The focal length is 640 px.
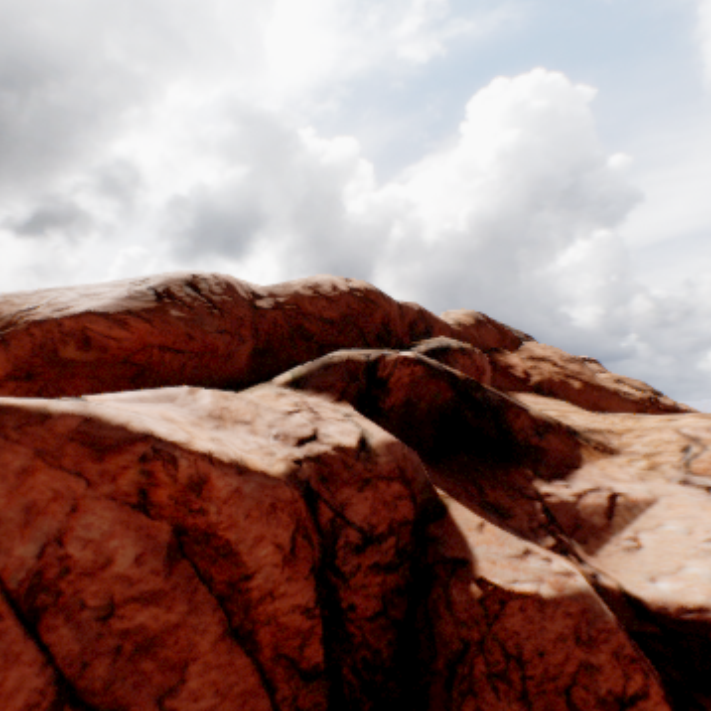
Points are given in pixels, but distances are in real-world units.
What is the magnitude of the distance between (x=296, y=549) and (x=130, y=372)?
11.4 metres

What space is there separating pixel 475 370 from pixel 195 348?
1279 centimetres

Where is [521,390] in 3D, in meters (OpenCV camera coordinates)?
(8.60, 1.83, 35.09)

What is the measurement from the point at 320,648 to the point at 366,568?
7.12 feet

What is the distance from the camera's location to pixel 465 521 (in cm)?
1791

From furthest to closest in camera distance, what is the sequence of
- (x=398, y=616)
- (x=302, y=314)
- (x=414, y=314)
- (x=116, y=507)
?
(x=414, y=314) > (x=302, y=314) > (x=398, y=616) > (x=116, y=507)

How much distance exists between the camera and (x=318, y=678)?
15.2 metres

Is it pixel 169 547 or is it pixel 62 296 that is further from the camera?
pixel 62 296

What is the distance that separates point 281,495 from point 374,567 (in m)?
3.26

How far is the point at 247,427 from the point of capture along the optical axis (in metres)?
18.1

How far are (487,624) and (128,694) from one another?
26.5 ft

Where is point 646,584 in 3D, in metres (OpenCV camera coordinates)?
(7.61, 6.09, 18.08)

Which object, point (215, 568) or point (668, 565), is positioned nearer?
point (215, 568)

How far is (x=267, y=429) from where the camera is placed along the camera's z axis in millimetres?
18188

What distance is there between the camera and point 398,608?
54.5ft

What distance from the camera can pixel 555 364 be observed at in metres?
38.7

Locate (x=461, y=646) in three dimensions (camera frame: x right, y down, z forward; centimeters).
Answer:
(237, 677, 1541)

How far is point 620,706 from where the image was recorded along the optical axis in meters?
14.9

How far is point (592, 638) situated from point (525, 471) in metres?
7.43

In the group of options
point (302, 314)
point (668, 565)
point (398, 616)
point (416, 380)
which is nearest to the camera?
point (398, 616)

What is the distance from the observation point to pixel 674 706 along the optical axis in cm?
1576

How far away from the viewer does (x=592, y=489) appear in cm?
2189

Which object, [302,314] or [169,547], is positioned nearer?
[169,547]
